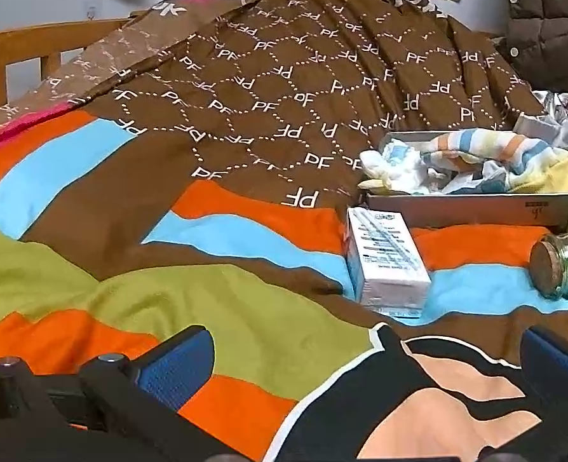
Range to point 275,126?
From the viewpoint of this photo, point 275,126 is 625 millimeters away.
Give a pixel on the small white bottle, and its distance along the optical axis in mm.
I'd need a view that shows the small white bottle, and this one doesn't.
